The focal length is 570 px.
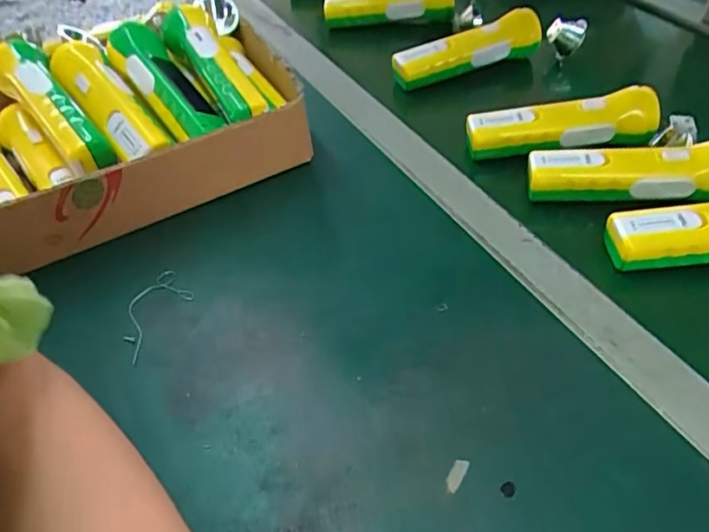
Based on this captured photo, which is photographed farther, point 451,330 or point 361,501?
point 451,330

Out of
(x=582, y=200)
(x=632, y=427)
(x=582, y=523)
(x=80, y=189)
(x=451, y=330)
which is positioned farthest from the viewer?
(x=582, y=200)

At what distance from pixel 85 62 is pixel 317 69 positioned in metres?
0.334

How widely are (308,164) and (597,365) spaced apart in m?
0.314

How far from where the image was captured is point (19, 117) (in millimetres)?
565

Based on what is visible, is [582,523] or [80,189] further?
[80,189]

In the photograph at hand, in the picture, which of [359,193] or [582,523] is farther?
[359,193]

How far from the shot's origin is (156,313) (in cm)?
44.2

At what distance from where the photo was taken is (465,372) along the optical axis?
37.9cm

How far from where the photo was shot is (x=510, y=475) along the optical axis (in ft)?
1.092

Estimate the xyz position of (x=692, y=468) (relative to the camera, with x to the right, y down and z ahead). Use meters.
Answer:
(0.200, 0.120, 0.336)

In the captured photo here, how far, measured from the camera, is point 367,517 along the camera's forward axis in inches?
12.65

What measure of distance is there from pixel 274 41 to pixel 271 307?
22.44 inches

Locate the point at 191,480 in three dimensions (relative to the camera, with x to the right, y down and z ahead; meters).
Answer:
(-0.098, 0.129, 0.342)

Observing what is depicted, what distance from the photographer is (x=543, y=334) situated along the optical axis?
0.396 metres

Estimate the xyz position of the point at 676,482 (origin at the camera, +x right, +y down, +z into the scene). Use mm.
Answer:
(187, 125, 330)

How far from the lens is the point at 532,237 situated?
1.520 feet

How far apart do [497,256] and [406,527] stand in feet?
0.716

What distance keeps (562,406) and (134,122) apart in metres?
0.412

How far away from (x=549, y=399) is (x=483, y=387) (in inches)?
1.66

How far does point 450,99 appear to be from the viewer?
75.0cm

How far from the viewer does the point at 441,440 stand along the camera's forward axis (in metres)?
0.349

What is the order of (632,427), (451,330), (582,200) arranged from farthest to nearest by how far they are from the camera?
1. (582,200)
2. (451,330)
3. (632,427)
